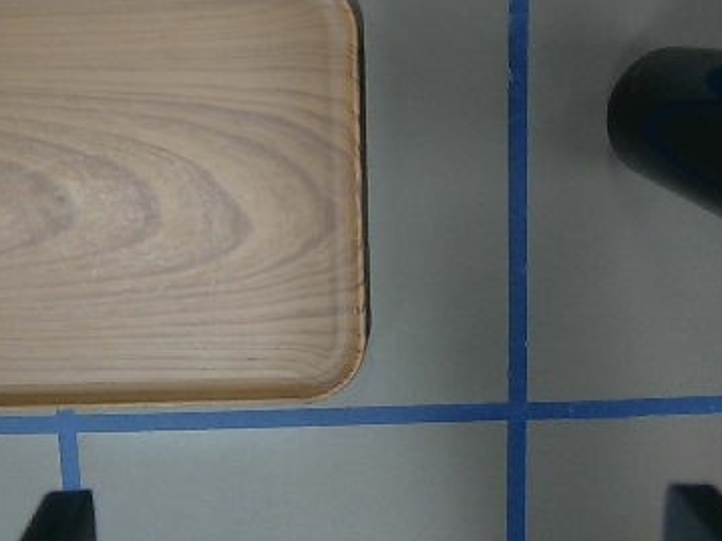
### In normalised coordinates running from -1 at the right edge to +1 at the left edge, is the tray near (x=43, y=192)'s horizontal coordinate positive or negative? Return JSON.
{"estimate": "positive"}

### Of the right or left border of the picture, which does the tray near (x=43, y=192) sit away from? Return JSON.
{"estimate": "right"}

